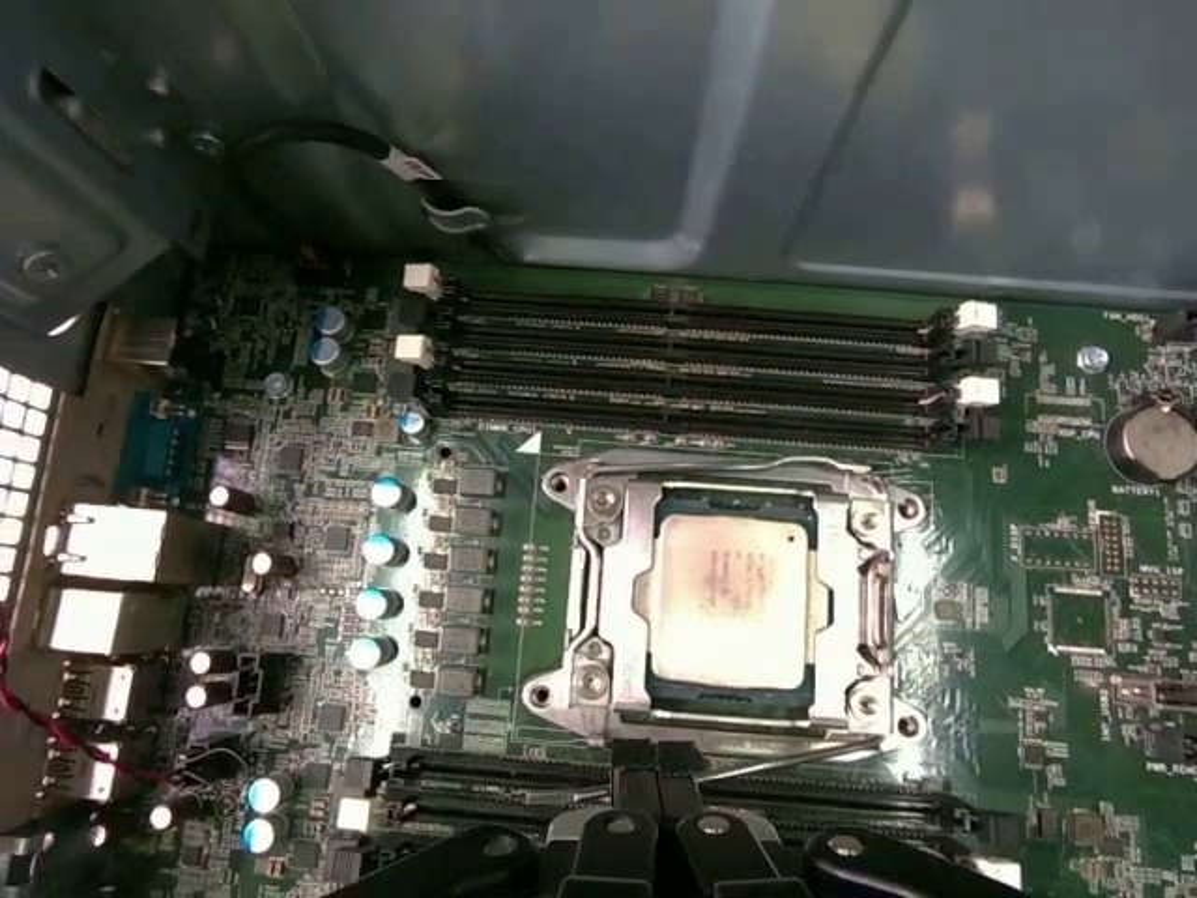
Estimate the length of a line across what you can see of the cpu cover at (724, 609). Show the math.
Physical span ≈ 8.3 cm
Opposite edges: (568, 601), (893, 619)
Apparent span = √((893 − 568)² + (619 − 601)²) = 325 px
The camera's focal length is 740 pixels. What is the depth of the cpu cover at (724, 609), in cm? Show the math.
Distance = focal length × physical span / apparent span = 740 × 8.3 / 325 = 18.9 cm
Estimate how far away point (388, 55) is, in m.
0.14
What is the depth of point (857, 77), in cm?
13.4
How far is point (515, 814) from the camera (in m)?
0.18
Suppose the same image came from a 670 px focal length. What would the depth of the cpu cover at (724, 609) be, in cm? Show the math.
Distance = focal length × physical span / apparent span = 670 × 8.3 / 325 = 17.1 cm
